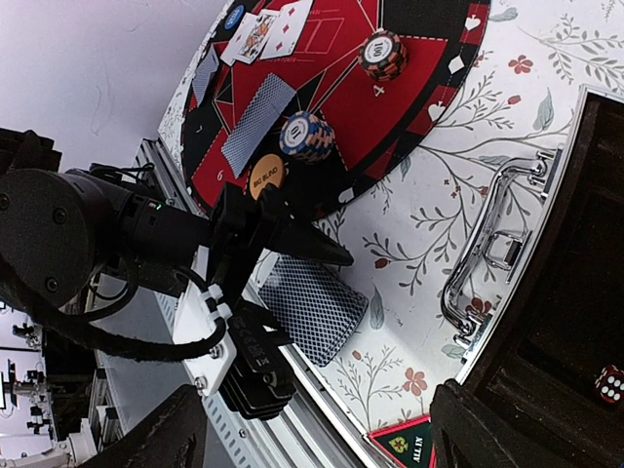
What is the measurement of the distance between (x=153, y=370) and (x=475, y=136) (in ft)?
1.712

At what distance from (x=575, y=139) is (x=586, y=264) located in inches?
2.51

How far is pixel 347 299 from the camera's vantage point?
0.224 metres

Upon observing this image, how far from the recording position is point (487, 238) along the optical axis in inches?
7.14

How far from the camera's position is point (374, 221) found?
0.240 metres

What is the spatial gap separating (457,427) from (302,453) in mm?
224

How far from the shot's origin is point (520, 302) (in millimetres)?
137

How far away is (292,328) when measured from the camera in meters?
0.248

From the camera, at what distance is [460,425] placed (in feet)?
0.243

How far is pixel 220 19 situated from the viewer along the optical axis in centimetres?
50.7

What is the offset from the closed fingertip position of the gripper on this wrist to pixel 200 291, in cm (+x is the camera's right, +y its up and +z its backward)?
(-5.8, 2.3, -6.5)

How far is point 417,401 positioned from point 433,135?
18.3 centimetres

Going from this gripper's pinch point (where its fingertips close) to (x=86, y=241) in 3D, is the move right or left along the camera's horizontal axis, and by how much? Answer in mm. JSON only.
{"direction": "left", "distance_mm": 86}

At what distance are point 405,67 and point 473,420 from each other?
0.817ft

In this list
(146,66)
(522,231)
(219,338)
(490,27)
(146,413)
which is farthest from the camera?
(146,66)

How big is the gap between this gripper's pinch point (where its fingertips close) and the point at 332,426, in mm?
196

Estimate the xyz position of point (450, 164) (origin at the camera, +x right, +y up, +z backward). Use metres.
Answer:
(0.092, 0.045, -0.207)

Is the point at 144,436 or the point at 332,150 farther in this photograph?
the point at 332,150

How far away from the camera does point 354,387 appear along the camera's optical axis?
0.746 ft

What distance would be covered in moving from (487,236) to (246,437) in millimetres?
289

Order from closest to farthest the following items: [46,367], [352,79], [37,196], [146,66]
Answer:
1. [37,196]
2. [352,79]
3. [146,66]
4. [46,367]

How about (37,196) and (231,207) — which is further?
(231,207)

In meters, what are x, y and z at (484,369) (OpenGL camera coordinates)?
(0.086, -0.069, -0.143)

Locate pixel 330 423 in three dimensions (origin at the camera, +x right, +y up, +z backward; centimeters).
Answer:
(1.4, -16.5, -25.4)

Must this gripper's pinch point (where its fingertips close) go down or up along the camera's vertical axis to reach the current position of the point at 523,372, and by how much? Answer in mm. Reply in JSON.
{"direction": "down", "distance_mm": 23}

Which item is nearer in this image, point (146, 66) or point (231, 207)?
point (231, 207)

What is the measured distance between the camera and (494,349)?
14.1cm
